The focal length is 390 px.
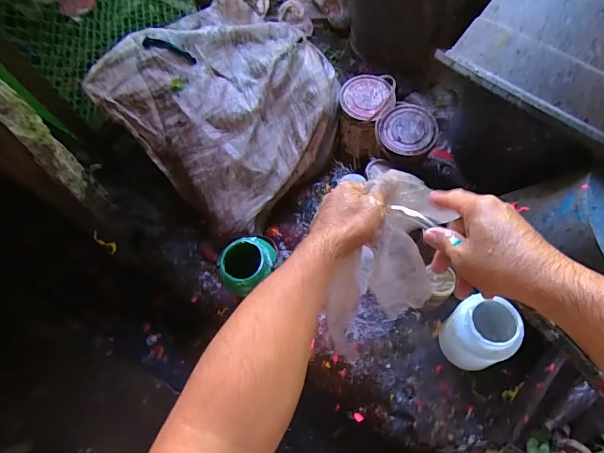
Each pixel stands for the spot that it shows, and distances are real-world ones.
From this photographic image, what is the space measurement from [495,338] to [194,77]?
107.0 cm

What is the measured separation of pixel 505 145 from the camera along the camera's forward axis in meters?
0.936

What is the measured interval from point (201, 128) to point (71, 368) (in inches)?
40.85

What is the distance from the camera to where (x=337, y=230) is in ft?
1.429

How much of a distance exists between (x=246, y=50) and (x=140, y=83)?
332 mm

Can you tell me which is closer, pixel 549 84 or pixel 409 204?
pixel 409 204

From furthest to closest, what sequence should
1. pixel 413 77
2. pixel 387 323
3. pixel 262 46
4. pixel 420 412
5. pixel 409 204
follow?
pixel 413 77 → pixel 262 46 → pixel 387 323 → pixel 420 412 → pixel 409 204

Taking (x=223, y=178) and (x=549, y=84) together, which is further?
(x=223, y=178)

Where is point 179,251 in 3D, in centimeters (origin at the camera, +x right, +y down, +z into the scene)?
(-39.4, 8.2, 128.9)

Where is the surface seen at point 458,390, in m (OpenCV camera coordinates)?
(0.443, 0.463, 1.045)

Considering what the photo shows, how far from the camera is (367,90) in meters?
1.261

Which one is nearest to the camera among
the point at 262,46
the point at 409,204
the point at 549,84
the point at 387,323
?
the point at 409,204

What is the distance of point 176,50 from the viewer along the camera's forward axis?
1197 mm

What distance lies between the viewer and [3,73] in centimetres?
104.2

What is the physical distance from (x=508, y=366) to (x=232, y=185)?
96.0 cm

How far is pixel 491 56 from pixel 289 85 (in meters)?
0.585

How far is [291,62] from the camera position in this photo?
3.976 feet

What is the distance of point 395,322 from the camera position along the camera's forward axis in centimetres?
114.7

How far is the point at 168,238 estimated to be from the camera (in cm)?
138.9

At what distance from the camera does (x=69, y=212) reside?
1.084 metres

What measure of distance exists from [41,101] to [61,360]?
899 mm

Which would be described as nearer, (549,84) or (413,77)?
(549,84)

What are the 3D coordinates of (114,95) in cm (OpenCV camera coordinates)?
(-51.9, -36.2, 114.4)
